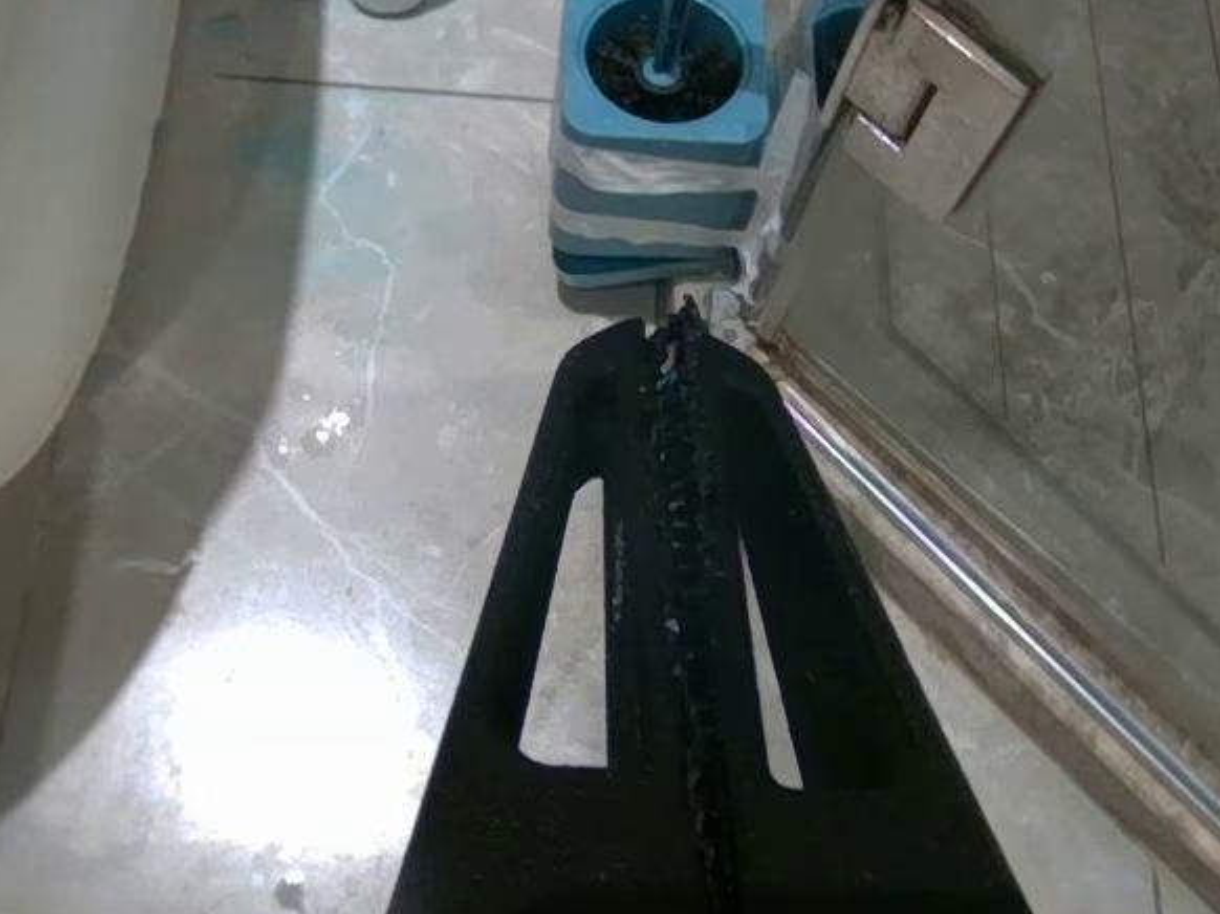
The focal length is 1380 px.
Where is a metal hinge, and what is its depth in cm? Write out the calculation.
Position in the image: (933, 84)
Edge pixels: (851, 50), (998, 150)
Size in the image = √((998 − 851)² + (150 − 50)²) = 178 px
Actual size ≈ 6.5 cm
Distance = focal length × actual size ÷ size in the image = 1380 × 6.5 ÷ 178 = 50.4 cm
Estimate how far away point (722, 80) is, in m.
0.672
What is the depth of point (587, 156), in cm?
67.2
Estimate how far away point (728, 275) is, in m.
0.752
